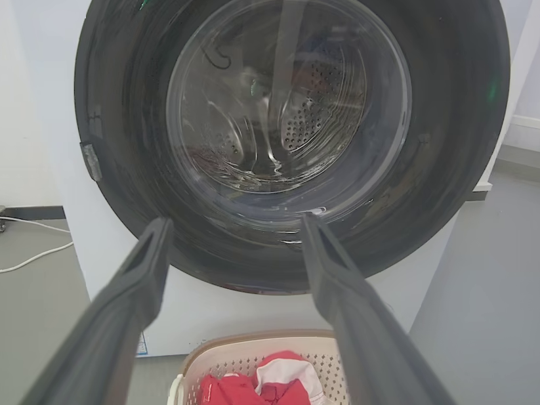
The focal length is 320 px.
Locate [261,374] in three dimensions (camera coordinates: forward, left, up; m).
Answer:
(0.517, 0.015, -0.280)

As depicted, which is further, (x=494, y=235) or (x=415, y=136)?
(x=494, y=235)

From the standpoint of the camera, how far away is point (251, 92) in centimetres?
42.7

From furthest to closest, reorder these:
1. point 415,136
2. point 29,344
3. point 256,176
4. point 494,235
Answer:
point 494,235 → point 29,344 → point 256,176 → point 415,136

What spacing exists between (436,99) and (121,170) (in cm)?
38.3

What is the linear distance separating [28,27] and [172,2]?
162 millimetres

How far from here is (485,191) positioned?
1298 mm

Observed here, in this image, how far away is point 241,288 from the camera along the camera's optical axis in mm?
478

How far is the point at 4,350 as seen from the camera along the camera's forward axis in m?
0.620

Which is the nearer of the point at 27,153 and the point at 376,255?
the point at 376,255

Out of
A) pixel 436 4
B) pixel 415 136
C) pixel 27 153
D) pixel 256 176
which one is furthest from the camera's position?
pixel 27 153

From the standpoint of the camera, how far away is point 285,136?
47.2 cm

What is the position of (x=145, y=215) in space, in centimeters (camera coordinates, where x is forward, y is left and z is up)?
(41.1, 16.4, -1.7)

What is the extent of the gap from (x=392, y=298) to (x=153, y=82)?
550mm

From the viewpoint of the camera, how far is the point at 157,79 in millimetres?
363

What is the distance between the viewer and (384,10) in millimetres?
339

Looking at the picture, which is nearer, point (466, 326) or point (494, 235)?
point (466, 326)

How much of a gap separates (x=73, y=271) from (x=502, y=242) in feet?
4.310

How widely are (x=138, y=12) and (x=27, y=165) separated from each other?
2.912 ft

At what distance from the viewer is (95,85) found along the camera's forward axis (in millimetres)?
334

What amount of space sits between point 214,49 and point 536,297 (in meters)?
0.999

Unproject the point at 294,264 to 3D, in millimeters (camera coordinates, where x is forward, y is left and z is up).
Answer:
(467, -35, -90)

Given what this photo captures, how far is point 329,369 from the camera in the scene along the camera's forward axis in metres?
0.553
